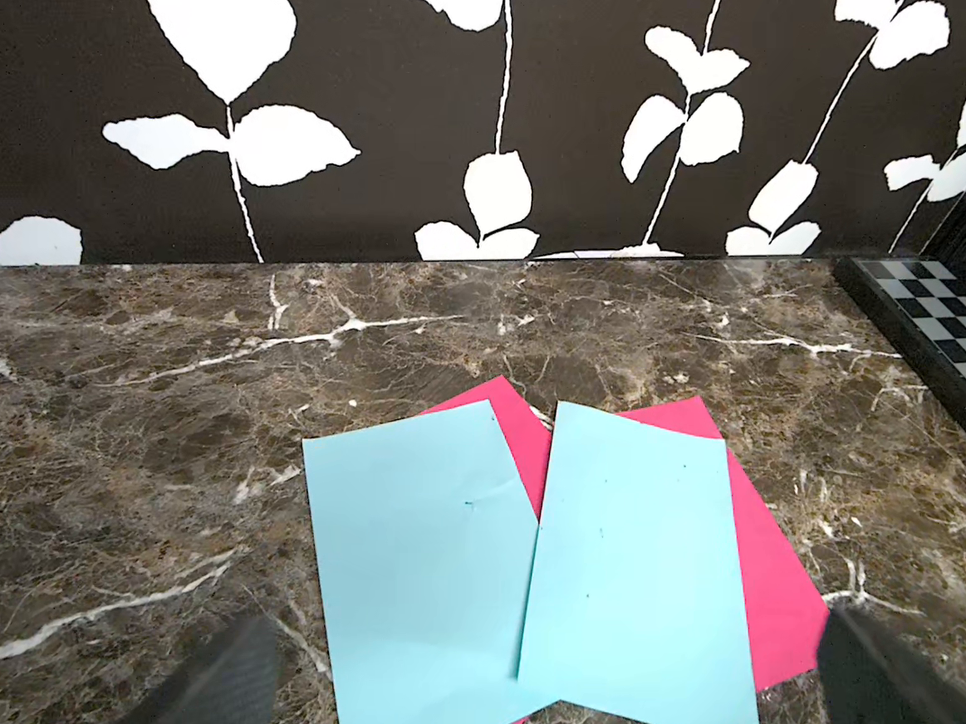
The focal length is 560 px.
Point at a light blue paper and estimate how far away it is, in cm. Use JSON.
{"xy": [424, 522], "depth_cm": 39.3}
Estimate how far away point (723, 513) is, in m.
0.439
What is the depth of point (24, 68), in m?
0.432
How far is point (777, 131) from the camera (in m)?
0.633
